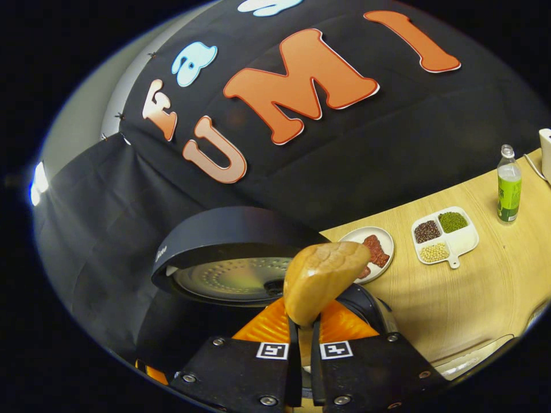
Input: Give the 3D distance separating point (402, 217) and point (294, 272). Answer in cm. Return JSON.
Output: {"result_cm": 50.4}
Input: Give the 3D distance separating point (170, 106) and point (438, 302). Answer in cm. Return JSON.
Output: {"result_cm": 101.6}
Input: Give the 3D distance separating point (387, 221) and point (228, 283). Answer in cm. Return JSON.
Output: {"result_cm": 48.1}
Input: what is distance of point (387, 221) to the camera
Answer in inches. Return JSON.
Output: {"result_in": 18.8}
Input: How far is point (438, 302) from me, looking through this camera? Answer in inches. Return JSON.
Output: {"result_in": 7.6}
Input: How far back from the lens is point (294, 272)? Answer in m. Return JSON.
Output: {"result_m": 0.087}
